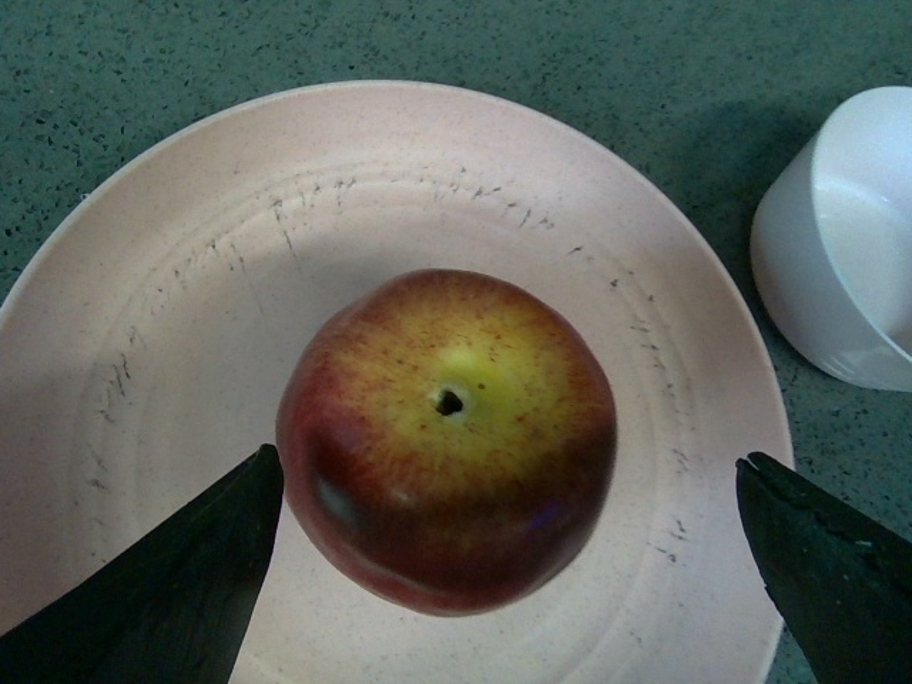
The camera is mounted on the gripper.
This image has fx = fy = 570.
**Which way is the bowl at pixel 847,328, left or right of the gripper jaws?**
right

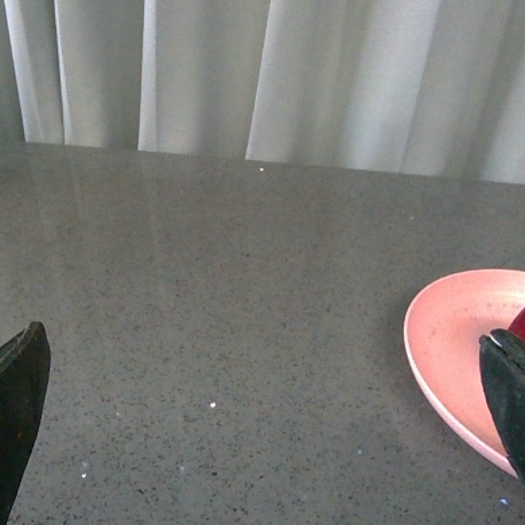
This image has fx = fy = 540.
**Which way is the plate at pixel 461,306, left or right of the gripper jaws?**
right

